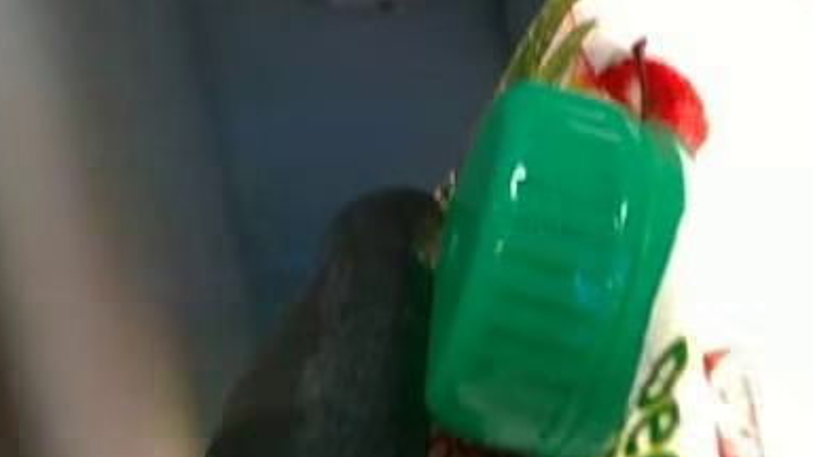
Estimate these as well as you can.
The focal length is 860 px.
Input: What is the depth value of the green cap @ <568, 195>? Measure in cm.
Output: The green cap @ <568, 195> sits about 6.3 centimeters away.
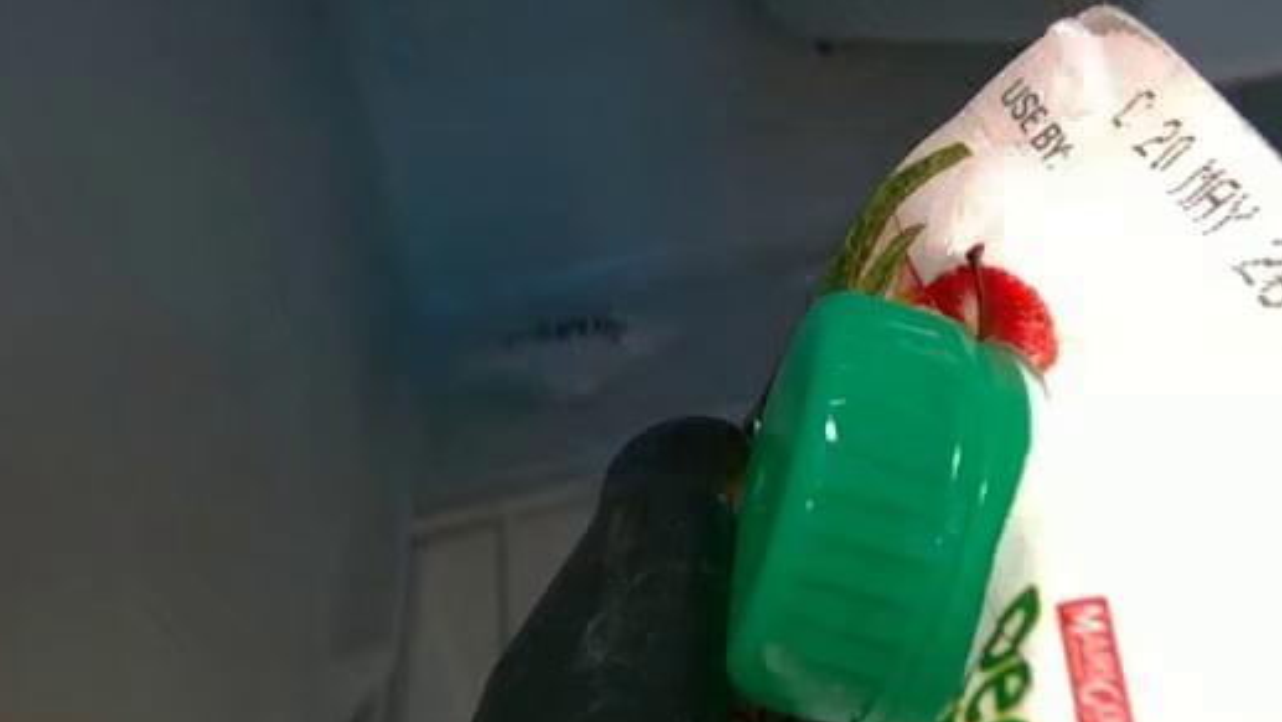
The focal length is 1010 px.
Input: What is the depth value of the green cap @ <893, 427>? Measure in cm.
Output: The green cap @ <893, 427> sits about 6.2 centimeters away.
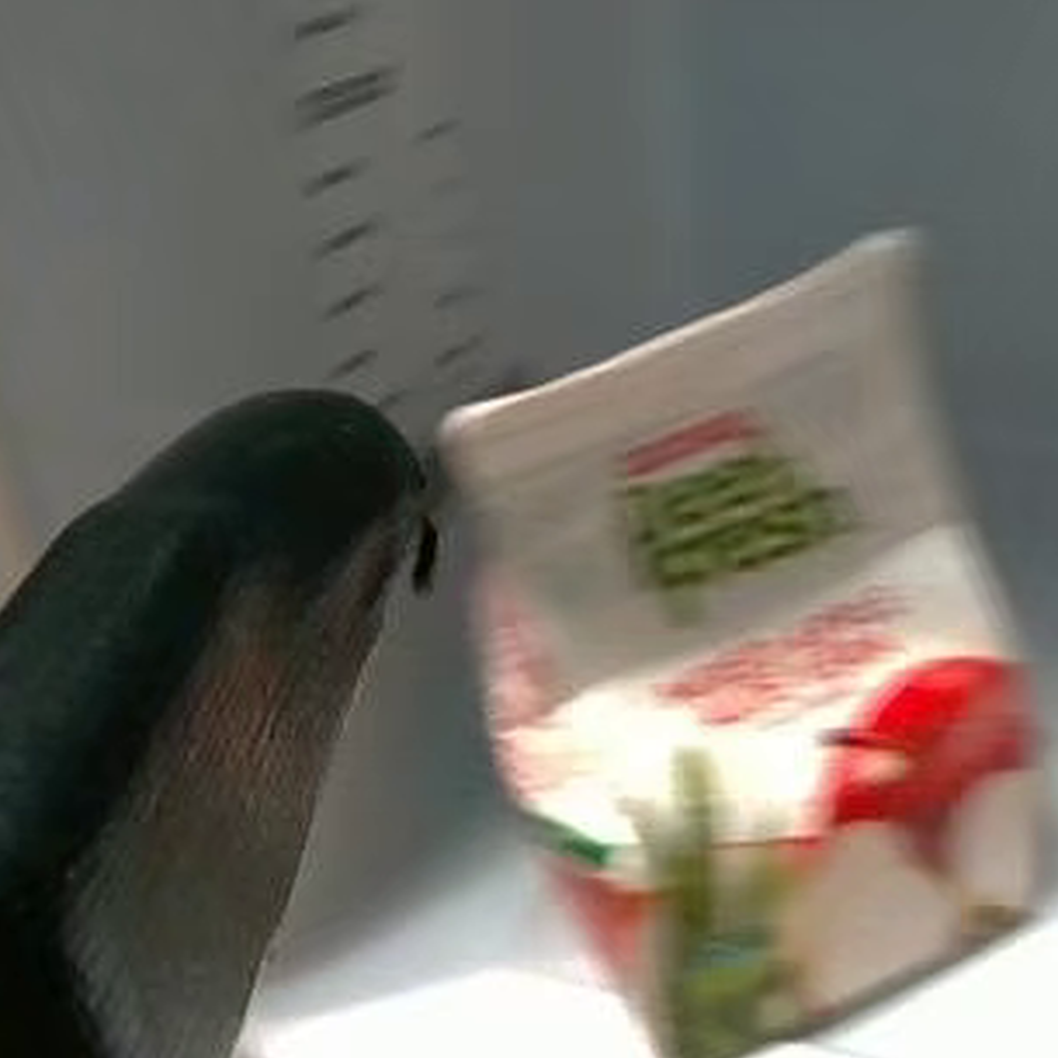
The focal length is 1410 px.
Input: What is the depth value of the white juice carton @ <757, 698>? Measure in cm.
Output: The white juice carton @ <757, 698> sits about 20.2 centimeters away.
